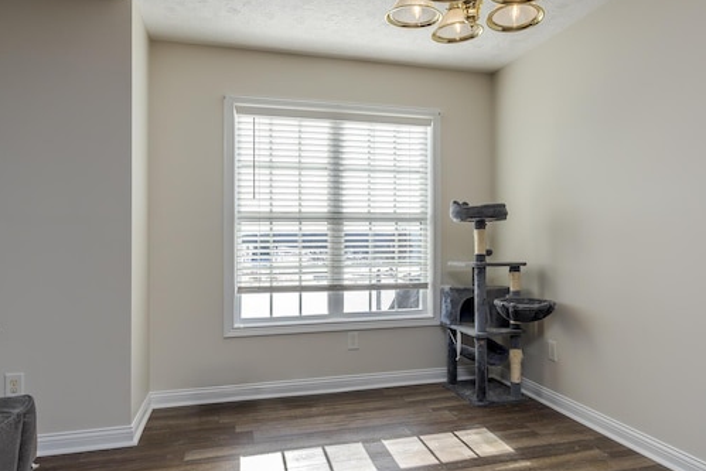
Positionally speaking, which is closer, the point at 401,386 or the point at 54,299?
the point at 54,299

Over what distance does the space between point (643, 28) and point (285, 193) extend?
2.30 m

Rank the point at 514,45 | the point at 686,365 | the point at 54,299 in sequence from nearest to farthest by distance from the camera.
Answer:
1. the point at 686,365
2. the point at 54,299
3. the point at 514,45

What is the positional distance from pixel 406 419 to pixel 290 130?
6.87 ft

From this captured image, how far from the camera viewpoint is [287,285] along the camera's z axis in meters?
3.33

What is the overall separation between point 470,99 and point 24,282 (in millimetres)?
3154

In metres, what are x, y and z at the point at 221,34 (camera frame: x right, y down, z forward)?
(-0.82, -1.26, 3.06)

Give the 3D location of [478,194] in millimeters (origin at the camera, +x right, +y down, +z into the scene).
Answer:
(999, -321, 3693)

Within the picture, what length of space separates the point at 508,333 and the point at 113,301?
237 centimetres

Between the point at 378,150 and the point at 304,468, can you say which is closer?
the point at 304,468

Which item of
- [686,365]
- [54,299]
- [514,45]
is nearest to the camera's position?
[686,365]

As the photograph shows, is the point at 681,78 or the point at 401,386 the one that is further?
the point at 401,386

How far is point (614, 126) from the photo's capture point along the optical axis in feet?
8.34

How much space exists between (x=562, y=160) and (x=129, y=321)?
8.94 feet

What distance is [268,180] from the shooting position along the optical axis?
3.34 meters

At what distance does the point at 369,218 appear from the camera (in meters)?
3.49

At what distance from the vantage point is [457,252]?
362cm

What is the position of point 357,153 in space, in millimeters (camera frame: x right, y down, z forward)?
(36, -601, 3499)

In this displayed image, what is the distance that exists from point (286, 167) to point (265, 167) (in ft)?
0.48

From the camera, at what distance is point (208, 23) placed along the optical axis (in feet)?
9.56

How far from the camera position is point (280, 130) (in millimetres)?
3367

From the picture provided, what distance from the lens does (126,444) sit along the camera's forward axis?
8.11 ft

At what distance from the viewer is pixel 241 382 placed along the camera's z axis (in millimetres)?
3176
